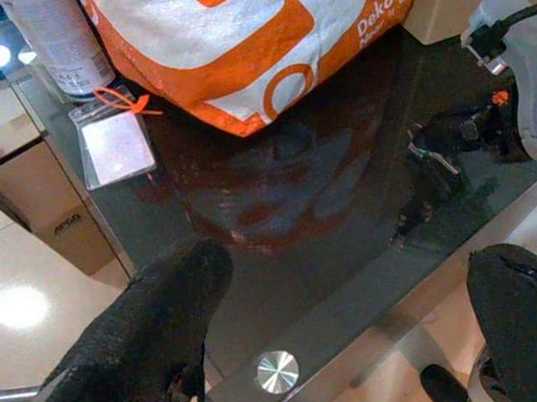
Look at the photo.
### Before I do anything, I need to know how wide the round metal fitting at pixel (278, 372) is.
2.9 cm.

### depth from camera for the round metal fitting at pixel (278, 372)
27.0 cm.

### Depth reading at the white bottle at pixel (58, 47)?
33.4 cm.

